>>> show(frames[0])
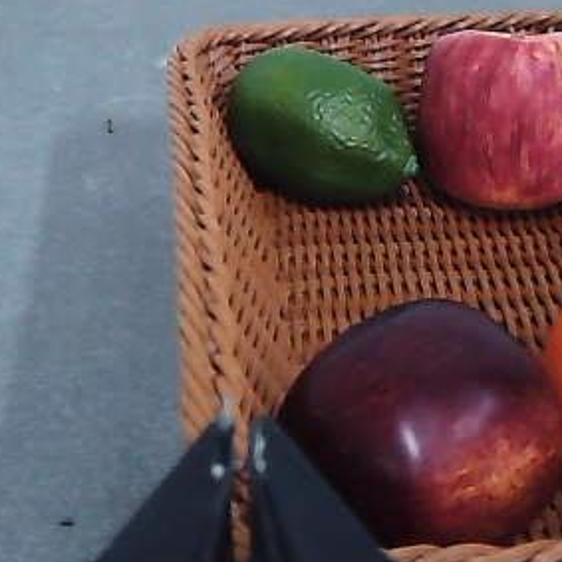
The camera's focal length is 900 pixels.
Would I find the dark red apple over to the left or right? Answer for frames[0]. right
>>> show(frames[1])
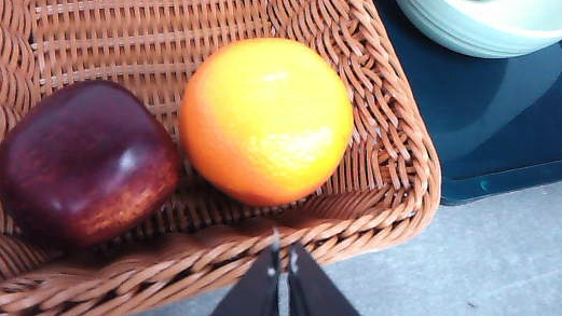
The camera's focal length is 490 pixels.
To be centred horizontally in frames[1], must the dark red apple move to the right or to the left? right
